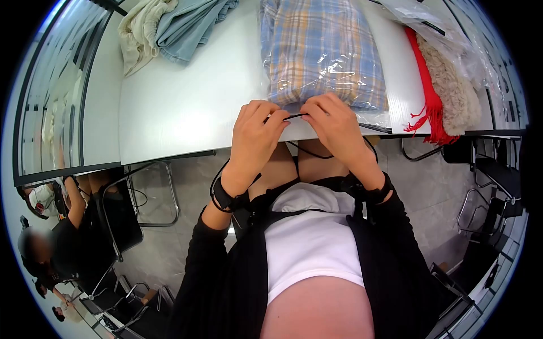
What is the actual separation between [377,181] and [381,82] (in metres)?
0.189

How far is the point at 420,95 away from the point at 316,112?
0.307 meters

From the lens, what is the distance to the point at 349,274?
0.514ft

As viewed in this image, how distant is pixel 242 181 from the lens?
10.06 inches

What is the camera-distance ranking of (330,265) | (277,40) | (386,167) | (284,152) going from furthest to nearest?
(386,167) → (284,152) → (277,40) → (330,265)

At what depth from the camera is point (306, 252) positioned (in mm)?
203

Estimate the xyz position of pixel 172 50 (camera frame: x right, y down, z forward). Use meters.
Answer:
(-0.207, -0.258, 0.276)

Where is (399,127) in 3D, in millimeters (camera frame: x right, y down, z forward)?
(279, -85, 281)

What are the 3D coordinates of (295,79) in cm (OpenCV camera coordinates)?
(4.3, -13.7, 24.3)

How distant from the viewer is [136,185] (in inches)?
46.35

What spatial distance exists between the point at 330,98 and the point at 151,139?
39.5 centimetres

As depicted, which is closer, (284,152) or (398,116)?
(398,116)

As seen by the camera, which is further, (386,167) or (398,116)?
(386,167)

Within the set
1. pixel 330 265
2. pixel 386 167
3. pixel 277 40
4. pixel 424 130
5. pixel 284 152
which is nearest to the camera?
pixel 330 265

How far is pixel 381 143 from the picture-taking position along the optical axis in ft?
3.153

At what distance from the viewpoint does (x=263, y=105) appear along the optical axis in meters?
0.235

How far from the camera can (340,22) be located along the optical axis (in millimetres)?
226

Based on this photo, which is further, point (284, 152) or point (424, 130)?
point (284, 152)

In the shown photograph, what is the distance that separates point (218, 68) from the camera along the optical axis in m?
0.305

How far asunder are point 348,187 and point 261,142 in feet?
0.649

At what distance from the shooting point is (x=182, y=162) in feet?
3.644

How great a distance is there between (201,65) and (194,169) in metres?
0.966

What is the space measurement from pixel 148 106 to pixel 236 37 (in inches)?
10.42
